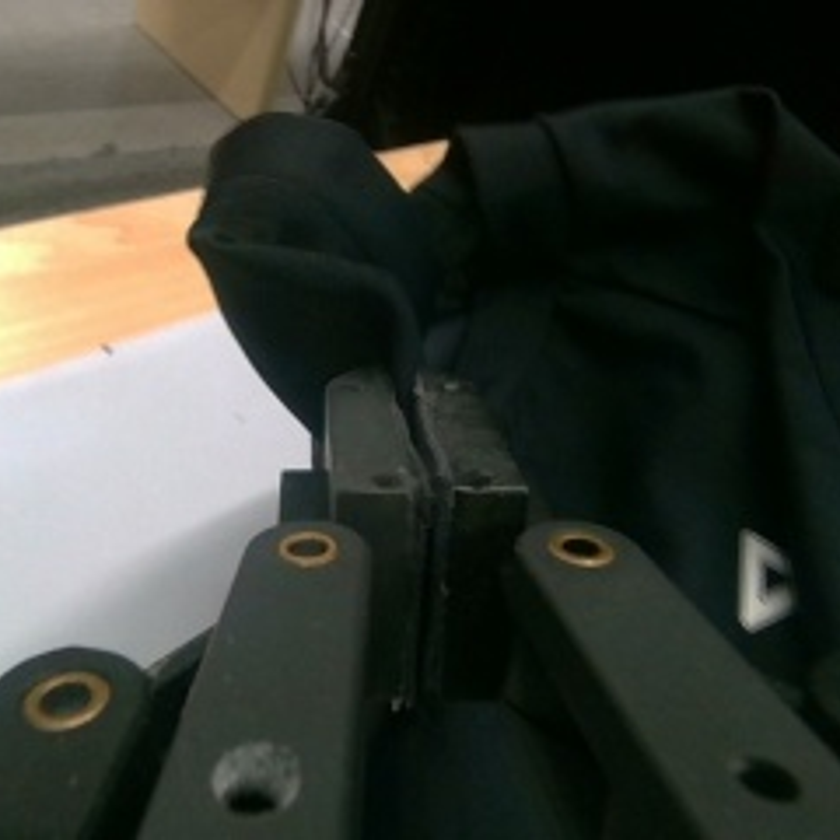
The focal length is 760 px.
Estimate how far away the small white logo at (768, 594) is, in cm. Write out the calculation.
True size ~ 2.0 cm
Edges: (768, 540), (768, 628)
Apparent size = 628 - 540 = 88 px
Depth = focal length * true size / apparent size = 760 * 2.0 / 88 = 17.3 cm
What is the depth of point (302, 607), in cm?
6.6
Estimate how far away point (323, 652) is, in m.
0.06
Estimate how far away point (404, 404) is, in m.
0.12
